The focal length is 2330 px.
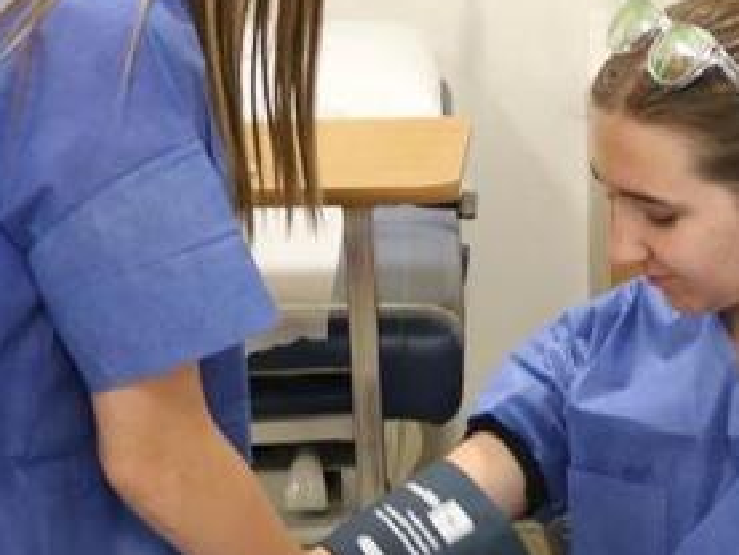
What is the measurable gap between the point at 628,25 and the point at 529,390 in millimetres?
309

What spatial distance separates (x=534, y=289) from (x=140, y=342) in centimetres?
256

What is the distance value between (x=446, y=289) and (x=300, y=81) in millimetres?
1317

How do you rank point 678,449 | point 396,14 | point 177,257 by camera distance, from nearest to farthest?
point 177,257 → point 678,449 → point 396,14

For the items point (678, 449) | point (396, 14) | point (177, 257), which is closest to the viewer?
point (177, 257)

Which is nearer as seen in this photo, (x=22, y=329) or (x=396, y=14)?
(x=22, y=329)

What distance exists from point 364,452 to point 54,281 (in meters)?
0.85

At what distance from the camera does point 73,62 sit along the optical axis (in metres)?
1.37

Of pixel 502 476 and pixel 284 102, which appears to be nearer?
pixel 284 102

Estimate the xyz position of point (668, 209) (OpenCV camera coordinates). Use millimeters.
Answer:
(233, -53, 1812)

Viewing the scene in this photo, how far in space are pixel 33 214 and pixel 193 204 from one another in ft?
0.31

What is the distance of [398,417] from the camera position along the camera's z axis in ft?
8.86

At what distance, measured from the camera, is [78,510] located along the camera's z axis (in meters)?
1.47

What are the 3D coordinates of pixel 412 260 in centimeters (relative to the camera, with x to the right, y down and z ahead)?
(5, -2, 292)

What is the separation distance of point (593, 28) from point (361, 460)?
1.72 meters

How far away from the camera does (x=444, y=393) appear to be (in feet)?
8.80

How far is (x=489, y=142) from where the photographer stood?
3867 millimetres

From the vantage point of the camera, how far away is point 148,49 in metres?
1.39

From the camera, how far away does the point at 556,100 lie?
3.85 meters

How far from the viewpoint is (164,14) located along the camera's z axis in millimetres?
1398

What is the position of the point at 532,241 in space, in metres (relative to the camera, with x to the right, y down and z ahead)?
(0.27, -0.06, 3.89)

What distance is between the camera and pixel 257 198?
1.73m

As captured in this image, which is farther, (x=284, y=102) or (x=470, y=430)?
(x=470, y=430)
